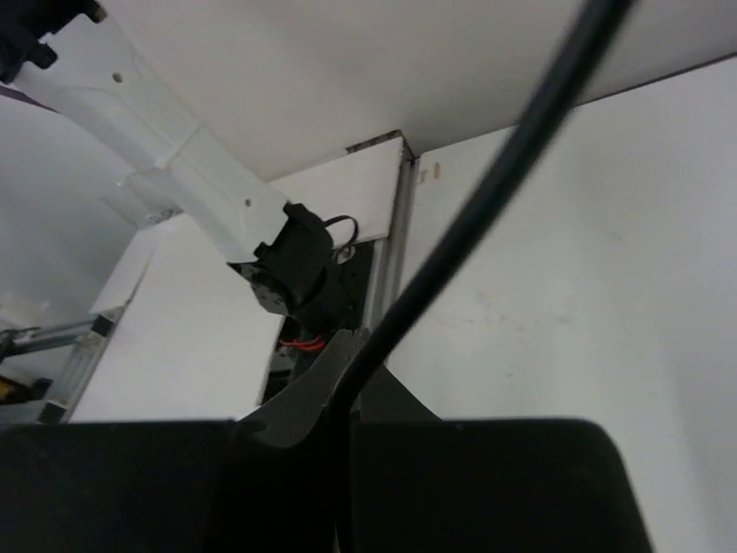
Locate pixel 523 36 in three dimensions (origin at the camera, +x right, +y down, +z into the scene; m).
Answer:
(0.185, -0.295, 0.546)

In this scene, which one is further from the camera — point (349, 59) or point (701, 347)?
point (349, 59)

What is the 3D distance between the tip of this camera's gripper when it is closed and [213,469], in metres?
0.12

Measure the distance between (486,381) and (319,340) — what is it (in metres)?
0.18

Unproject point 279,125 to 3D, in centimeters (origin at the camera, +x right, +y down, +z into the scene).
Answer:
(-14.0, -23.8, 69.7)

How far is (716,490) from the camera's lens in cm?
26.6

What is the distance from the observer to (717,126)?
41.1 centimetres

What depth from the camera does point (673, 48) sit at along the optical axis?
1.748 ft

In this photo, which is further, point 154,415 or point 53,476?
point 154,415

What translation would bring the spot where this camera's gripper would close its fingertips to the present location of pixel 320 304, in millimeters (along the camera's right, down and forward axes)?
(-44, 5, 299)

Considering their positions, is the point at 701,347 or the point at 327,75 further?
the point at 327,75

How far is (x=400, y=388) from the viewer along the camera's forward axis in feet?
0.31

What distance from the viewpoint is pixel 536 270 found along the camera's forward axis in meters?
0.42

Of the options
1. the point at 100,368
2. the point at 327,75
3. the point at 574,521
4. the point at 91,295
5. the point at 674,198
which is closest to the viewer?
the point at 574,521

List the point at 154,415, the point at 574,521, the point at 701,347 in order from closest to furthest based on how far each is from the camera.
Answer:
the point at 574,521 → the point at 701,347 → the point at 154,415

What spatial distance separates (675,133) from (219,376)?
21.67 inches

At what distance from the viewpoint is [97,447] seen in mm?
33

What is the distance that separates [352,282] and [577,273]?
0.24 meters

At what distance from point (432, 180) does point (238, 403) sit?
34.9 cm

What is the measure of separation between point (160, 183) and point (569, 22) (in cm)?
48.8

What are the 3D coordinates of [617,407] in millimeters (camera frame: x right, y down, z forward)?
(174, 90, 317)

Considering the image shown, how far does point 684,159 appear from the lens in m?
0.41

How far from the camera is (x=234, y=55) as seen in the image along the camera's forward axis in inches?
24.15

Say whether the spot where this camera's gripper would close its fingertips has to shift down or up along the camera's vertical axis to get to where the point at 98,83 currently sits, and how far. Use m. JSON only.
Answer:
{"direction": "up", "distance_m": 0.146}

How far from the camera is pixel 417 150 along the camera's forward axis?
2.290ft

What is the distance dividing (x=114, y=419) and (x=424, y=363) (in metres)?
0.45

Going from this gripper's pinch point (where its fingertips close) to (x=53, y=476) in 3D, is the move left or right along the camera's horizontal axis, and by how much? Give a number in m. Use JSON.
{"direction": "left", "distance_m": 0.017}
